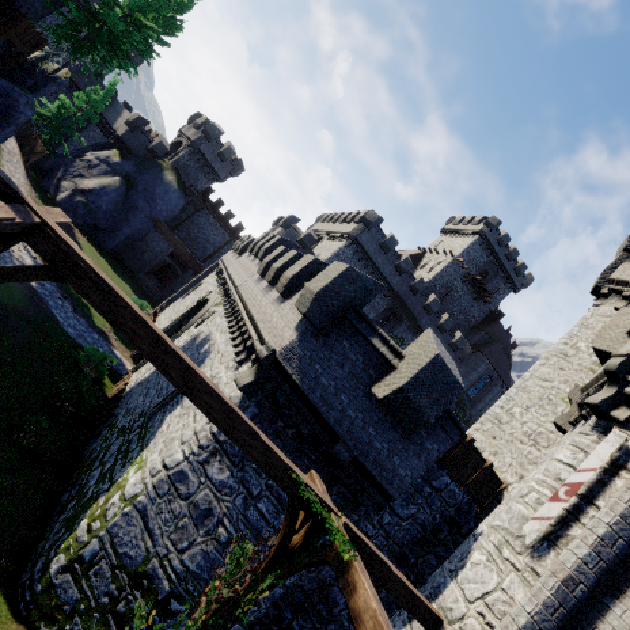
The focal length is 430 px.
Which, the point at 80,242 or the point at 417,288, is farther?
the point at 417,288

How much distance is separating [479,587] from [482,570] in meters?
0.29

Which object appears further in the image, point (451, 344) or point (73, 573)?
point (451, 344)

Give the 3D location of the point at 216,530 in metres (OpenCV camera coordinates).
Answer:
(-2.31, 5.19, 11.33)

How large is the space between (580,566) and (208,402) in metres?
6.53

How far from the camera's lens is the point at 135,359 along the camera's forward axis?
30.6 meters

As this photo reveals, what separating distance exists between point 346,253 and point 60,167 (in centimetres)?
2959

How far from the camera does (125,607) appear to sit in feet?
36.9

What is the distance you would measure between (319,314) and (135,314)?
6333 mm

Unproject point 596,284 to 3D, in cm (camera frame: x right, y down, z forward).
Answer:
(1169, -128, 1675)

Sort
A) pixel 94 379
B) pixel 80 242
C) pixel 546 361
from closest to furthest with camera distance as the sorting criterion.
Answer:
pixel 546 361 < pixel 94 379 < pixel 80 242

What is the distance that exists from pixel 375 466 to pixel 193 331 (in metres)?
15.7

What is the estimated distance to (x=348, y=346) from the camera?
11682mm

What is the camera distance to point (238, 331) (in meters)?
17.8

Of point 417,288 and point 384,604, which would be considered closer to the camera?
point 384,604

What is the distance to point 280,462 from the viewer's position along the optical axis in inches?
273

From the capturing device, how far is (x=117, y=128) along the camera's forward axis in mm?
49458

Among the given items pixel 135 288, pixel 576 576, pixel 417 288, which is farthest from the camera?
pixel 417 288

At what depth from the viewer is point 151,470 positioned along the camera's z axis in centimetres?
1257

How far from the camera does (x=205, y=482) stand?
1185cm

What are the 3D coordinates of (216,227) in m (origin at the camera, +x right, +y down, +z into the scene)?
(-12.25, -11.38, 56.49)

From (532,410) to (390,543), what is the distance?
668 cm

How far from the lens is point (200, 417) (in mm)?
13312
